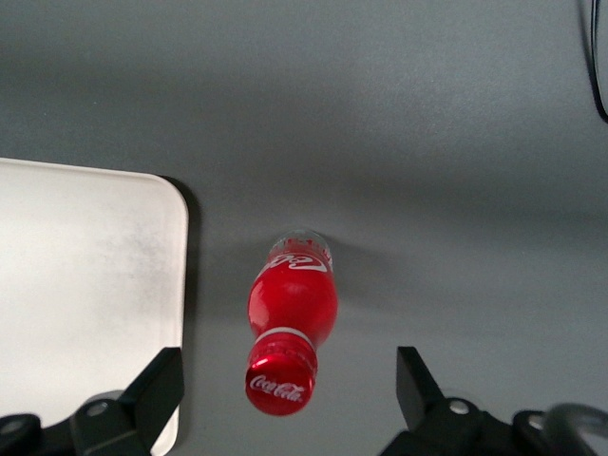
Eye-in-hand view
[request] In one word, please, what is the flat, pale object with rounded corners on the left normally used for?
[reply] Carrying
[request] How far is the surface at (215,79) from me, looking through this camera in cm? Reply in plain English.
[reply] I'd estimate 28.7 cm.
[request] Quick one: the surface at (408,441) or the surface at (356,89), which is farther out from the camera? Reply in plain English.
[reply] Probably the surface at (356,89).
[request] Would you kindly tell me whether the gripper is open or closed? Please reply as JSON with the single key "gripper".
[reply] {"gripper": "open"}
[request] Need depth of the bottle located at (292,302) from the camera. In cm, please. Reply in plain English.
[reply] About 17.1 cm from the camera.
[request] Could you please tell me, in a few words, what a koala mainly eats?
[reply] Eucalyptus leaves
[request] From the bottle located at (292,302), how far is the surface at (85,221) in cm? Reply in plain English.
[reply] It's about 22.4 cm.
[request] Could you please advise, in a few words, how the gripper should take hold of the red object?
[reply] Gently around its middle, without squeezing hard.
